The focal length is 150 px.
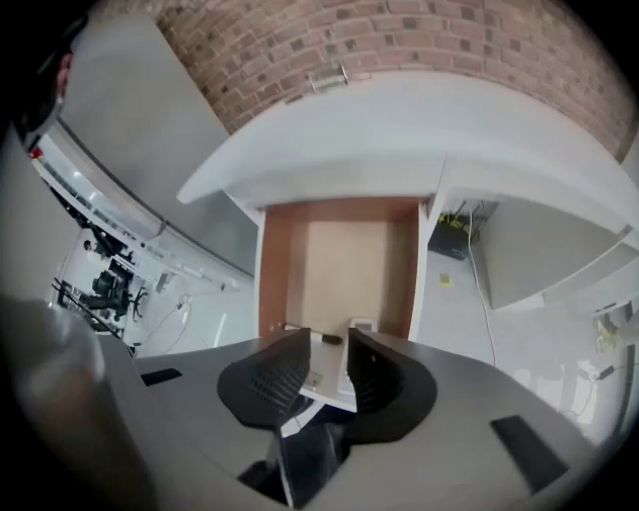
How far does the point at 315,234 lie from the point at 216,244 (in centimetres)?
48.4

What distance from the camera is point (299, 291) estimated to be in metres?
0.349

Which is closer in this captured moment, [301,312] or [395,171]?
[395,171]

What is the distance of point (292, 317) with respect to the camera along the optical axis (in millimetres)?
349

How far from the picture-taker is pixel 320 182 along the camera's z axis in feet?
0.574

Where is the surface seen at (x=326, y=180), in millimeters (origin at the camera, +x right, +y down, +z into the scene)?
(8, -88, 169)

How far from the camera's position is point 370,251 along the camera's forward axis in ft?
0.974

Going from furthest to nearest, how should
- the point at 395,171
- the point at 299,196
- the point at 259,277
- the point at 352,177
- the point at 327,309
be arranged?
the point at 327,309, the point at 259,277, the point at 299,196, the point at 352,177, the point at 395,171

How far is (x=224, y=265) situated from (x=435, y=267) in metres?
1.059

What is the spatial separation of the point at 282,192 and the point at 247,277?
0.655m

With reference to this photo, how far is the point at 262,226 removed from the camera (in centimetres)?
28.8

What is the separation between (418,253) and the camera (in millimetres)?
180

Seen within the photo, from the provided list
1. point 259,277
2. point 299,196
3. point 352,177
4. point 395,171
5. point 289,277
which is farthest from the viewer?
point 289,277

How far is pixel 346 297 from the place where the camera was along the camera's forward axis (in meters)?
0.308

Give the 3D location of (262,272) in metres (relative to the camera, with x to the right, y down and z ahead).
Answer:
(-0.110, 0.033, 0.287)

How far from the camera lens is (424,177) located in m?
0.127

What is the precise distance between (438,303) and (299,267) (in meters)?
0.786

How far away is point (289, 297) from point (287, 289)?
2.0cm

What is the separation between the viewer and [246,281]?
2.432 feet

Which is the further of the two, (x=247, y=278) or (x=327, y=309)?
(x=247, y=278)

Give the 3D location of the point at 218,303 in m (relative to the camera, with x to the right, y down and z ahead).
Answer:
(-0.777, 0.360, 1.032)

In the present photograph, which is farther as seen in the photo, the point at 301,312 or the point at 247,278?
the point at 247,278

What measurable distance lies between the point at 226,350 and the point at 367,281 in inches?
10.67
